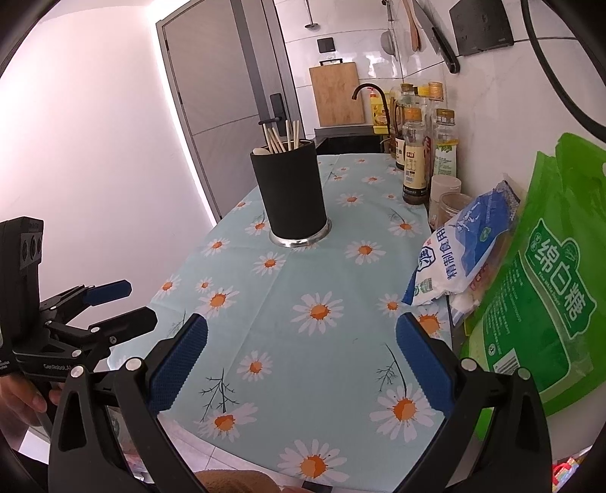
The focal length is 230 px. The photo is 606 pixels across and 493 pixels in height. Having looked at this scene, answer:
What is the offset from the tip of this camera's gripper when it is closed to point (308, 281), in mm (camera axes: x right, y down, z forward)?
(11, 5, 203)

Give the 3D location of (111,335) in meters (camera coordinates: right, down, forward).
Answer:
(-0.122, 0.054, 0.106)

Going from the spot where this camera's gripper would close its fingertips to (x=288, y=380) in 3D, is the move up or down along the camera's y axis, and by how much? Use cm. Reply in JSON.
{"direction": "down", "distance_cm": 9.8}

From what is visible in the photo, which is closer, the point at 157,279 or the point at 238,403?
the point at 238,403

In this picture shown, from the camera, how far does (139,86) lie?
100.1cm

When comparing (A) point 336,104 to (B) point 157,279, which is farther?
(B) point 157,279

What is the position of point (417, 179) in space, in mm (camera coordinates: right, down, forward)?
(234, -145, 409)

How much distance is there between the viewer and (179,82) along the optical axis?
1178 millimetres

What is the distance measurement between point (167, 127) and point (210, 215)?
2.800 feet

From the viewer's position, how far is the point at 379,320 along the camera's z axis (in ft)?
0.837

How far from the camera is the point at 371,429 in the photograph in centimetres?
15.9

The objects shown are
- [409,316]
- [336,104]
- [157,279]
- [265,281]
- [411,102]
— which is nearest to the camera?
[409,316]

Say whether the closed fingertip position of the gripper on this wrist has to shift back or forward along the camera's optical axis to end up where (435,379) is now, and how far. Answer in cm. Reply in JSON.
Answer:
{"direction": "back", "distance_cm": 6.4}

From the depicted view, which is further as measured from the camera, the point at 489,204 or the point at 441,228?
the point at 441,228

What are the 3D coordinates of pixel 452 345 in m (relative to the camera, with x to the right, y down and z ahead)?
(0.167, 0.103, 0.203)

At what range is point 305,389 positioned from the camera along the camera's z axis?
20.8cm

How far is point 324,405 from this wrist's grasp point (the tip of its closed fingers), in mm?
129

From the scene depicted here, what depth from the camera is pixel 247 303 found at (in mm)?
319

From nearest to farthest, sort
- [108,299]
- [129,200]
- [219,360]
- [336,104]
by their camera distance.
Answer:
[108,299] < [219,360] < [336,104] < [129,200]

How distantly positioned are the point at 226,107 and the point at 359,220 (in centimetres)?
136.4

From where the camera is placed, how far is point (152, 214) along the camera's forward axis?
1.363 metres

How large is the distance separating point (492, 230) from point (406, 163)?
30.0 centimetres

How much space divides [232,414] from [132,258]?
1.470m

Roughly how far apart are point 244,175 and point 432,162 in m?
1.424

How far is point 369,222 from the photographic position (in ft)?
1.380

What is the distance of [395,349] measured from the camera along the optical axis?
0.722 ft

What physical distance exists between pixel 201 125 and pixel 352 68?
43.11 inches
